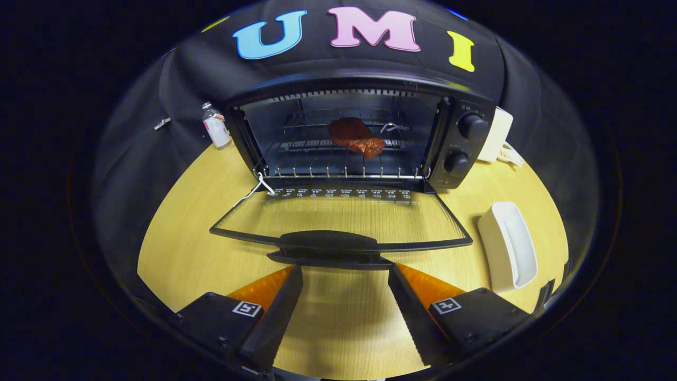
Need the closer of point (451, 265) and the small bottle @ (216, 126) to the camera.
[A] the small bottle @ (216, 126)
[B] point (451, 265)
B
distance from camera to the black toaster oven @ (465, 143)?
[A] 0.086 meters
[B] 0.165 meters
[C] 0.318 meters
B
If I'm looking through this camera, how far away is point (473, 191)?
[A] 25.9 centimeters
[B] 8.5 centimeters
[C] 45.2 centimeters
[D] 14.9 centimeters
A
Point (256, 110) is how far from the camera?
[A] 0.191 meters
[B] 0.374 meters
A
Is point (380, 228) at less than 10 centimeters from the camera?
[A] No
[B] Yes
A
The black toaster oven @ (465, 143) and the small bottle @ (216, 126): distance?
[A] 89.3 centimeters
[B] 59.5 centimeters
B
